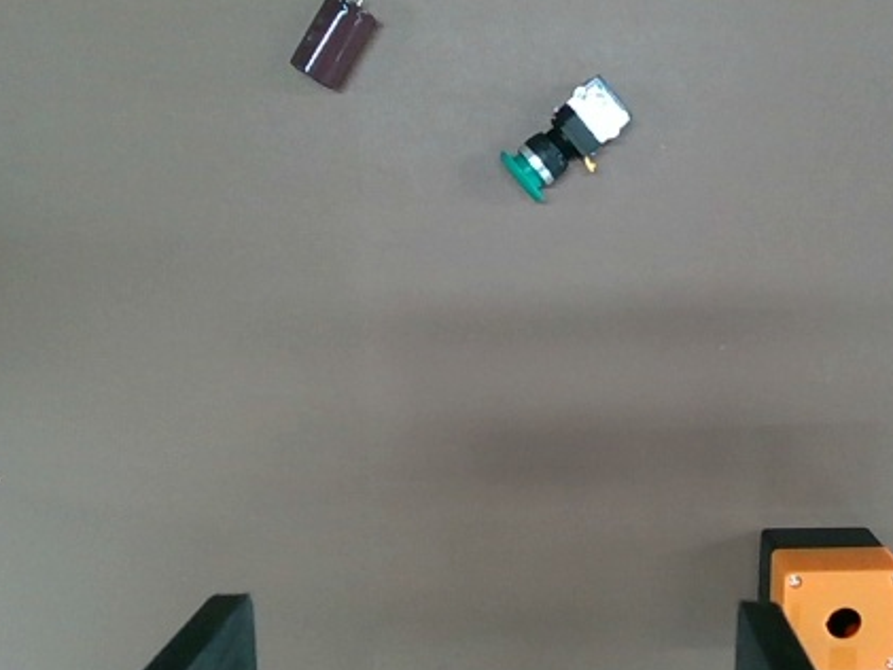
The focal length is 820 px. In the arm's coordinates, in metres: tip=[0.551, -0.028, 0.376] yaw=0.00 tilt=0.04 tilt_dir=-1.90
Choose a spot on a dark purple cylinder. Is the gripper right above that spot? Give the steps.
Dark purple cylinder: pixel (334, 37)
Spot straight below the gripper: (541, 324)
Gap right in the image ≈ -0.120 m
Gap up in the image ≈ 0.177 m
Image right, in the arm's axes = (cos(yaw), sin(yaw)) = (cos(0.00), sin(0.00)) = (1.000, 0.000)
Image up, in the arm's axes = (-sin(yaw), cos(yaw)) = (0.000, 1.000)
Move = gap right · image right + gap up · image up = -0.120 · (1.000, 0.000) + 0.177 · (0.000, 1.000) = (-0.120, 0.177) m
New position = tip + move = (0.551, -0.028) + (-0.120, 0.177) = (0.431, 0.149) m
Distance to move = √((-0.120)² + 0.177²) = 0.214 m
Lined up (within 0.02 m)? 0.214 ≥ 0.02, so no
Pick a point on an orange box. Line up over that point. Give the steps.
Orange box: pixel (838, 603)
Spot straight below the gripper: (541, 324)
Gap right in the image ≈ 0.182 m
Gap up in the image ≈ -0.167 m
Image right, in the arm's axes = (cos(yaw), sin(yaw)) = (cos(0.00), sin(0.00)) = (1.000, 0.000)
Image up, in the arm's axes = (-sin(yaw), cos(yaw)) = (0.000, 1.000)
Move = gap right · image right + gap up · image up = 0.182 · (1.000, 0.000) + (-0.167) · (0.000, 1.000) = (0.182, -0.167) m
New position = tip + move = (0.551, -0.028) + (0.182, -0.167) = (0.733, -0.195) m
Distance to move = √(0.182² + (-0.167)²) = 0.247 m
Already lined up (within 0.02 m)? 0.247 ≥ 0.02, so no
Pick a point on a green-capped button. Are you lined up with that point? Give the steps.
Green-capped button: pixel (563, 143)
Spot straight below the gripper: (541, 324)
Gap right in the image ≈ 0.015 m
Gap up in the image ≈ 0.114 m
Image right, in the arm's axes = (cos(yaw), sin(yaw)) = (cos(0.00), sin(0.00)) = (1.000, 0.000)
Image up, in the arm's axes = (-sin(yaw), cos(yaw)) = (0.000, 1.000)
Move = gap right · image right + gap up · image up = 0.015 · (1.000, 0.000) + 0.114 · (0.000, 1.000) = (0.015, 0.114) m
New position = tip + move = (0.551, -0.028) + (0.015, 0.114) = (0.566, 0.086) m
Distance to move = √(0.015² + 0.114²) = 0.115 m
Lined up (within 0.02 m)? 0.115 ≥ 0.02, so no
